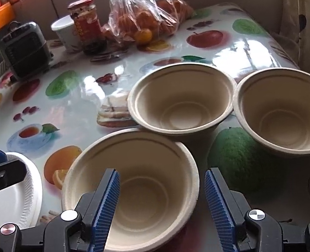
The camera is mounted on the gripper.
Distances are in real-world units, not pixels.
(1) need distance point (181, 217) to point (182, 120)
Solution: Roughly 5.8 inches
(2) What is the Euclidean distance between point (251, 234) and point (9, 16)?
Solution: Roughly 37.7 inches
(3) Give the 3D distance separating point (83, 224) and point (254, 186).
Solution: Roughly 7.3 inches
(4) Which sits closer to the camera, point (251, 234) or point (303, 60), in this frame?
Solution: Point (251, 234)
